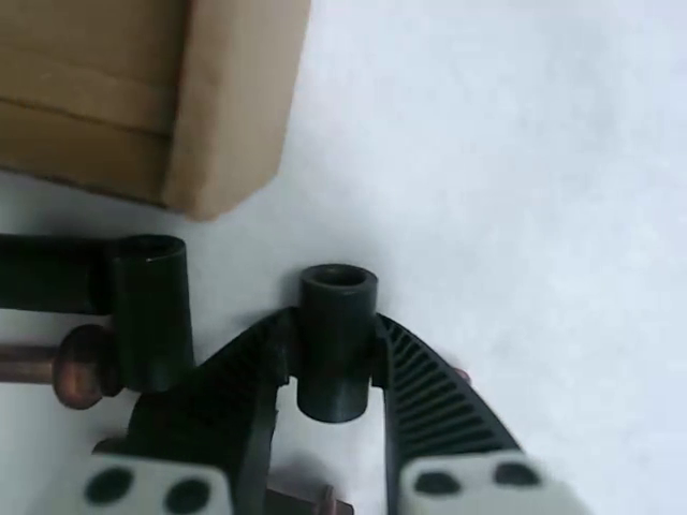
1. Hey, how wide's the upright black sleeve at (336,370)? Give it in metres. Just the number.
0.020
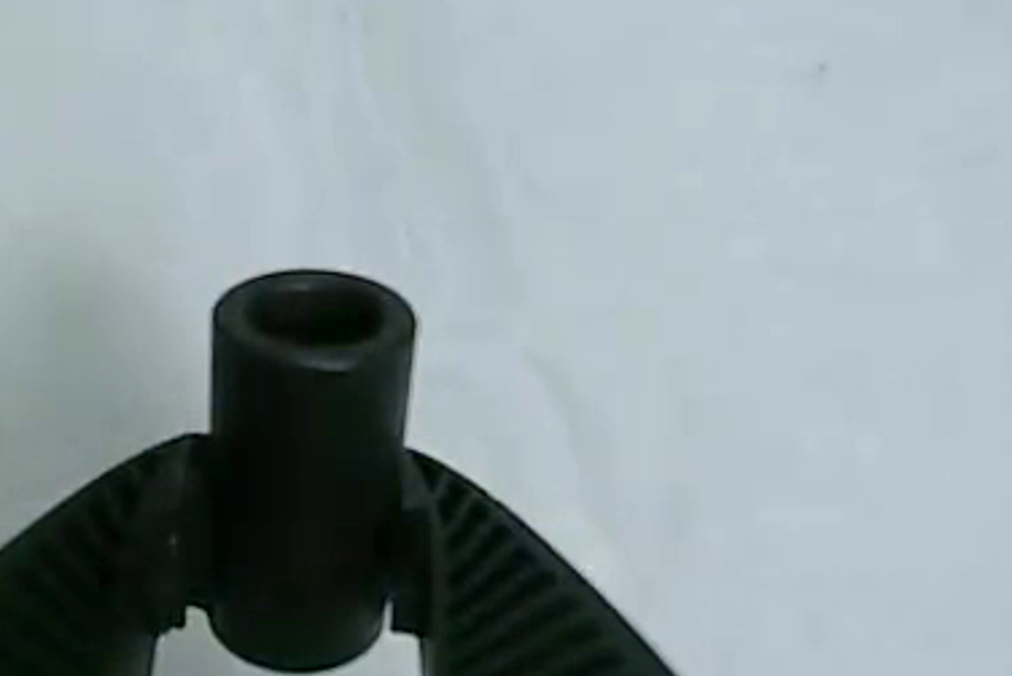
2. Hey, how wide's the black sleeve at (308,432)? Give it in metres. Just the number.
0.020
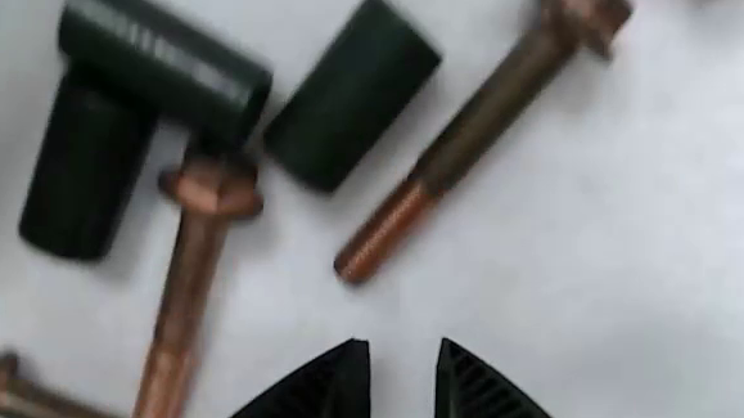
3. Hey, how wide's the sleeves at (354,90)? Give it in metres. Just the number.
0.018
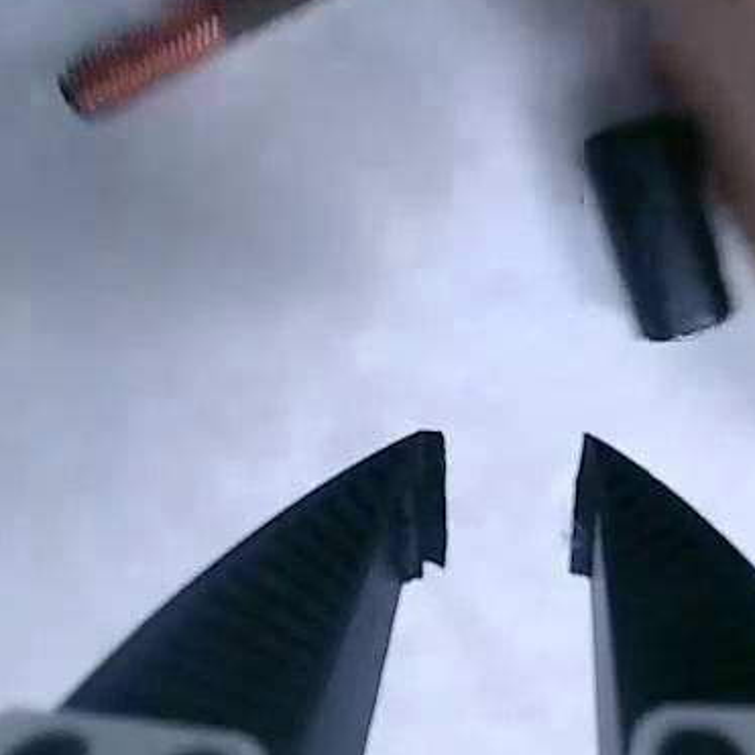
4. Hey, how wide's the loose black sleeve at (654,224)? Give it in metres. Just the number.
0.016
